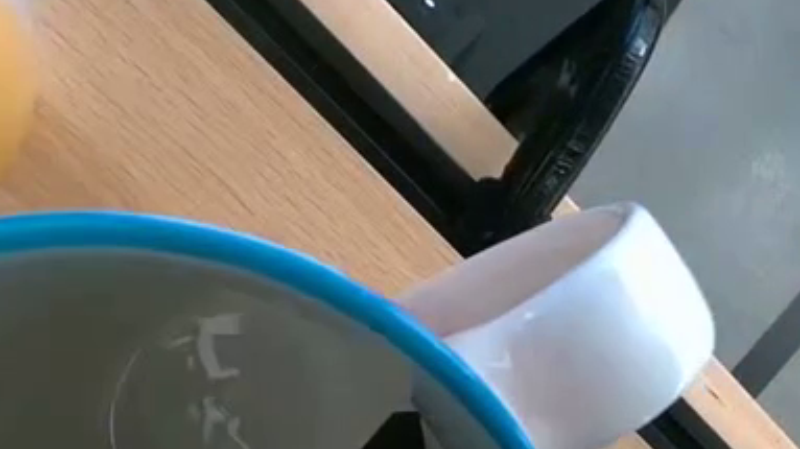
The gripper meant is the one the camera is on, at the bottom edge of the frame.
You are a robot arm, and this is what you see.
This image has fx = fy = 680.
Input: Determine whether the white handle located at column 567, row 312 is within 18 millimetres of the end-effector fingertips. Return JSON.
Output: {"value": false}
